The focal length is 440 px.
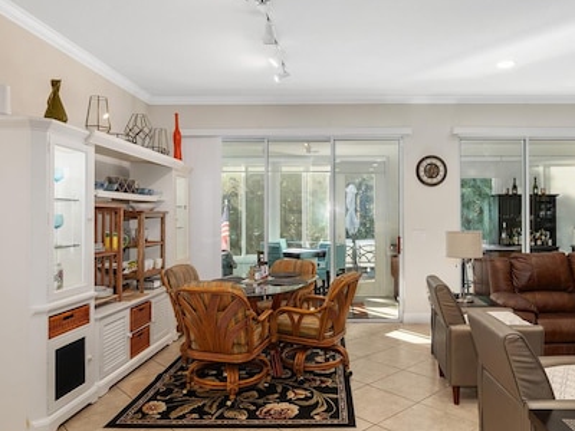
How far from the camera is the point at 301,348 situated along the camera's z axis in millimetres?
3893

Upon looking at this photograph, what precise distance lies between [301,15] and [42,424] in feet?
10.6

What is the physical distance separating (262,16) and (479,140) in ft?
11.1

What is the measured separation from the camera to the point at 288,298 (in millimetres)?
4077

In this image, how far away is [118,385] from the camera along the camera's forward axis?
3.70m

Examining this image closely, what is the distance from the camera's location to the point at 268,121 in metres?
5.59

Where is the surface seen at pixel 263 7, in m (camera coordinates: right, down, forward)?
(-0.15, -1.43, 3.05)

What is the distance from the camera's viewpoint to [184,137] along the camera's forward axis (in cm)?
566

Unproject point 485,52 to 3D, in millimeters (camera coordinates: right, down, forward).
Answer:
(1805, -1484, 3799)

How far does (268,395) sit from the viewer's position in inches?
130

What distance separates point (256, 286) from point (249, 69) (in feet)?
7.31

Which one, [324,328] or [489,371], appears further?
[324,328]

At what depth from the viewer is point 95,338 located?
11.3 feet

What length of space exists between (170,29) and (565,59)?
3549 millimetres

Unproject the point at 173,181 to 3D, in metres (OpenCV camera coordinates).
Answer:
(-1.24, -0.37, 4.99)

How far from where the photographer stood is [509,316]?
326 centimetres

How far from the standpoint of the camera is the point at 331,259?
18.5 ft

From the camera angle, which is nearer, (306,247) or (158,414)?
(158,414)

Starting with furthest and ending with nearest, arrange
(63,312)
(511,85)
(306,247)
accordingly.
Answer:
(306,247) → (511,85) → (63,312)

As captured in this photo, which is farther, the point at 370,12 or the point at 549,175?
the point at 549,175

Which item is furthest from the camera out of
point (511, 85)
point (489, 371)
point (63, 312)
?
point (511, 85)

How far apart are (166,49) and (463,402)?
3831 millimetres

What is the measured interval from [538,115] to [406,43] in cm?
264
